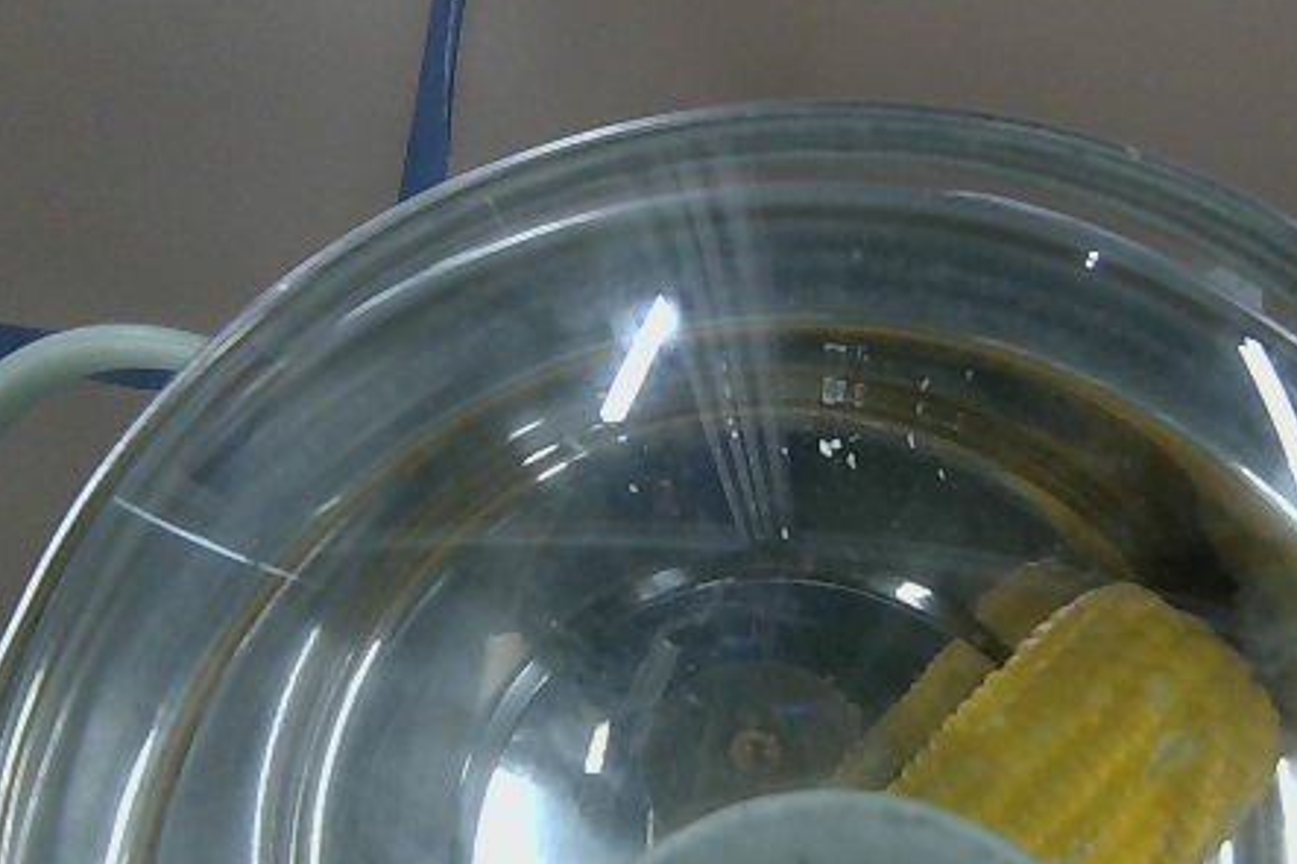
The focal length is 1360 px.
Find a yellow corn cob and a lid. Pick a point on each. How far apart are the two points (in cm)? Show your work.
Yellow corn cob: pixel (1116, 751), depth: about 23.6 cm
Lid: pixel (461, 657), depth: about 26.3 cm
Gap across the image: about 12.0 cm
Depth gap = 26.3 - 23.6 = 2.7 cm
Distance = sqrt(gap across the image^2 + depth gap^2) = sqrt(12.0^2 + 2.7^2) = 12.3 cm
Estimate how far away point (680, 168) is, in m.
0.190
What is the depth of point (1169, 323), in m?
0.195
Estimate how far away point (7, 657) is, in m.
0.185
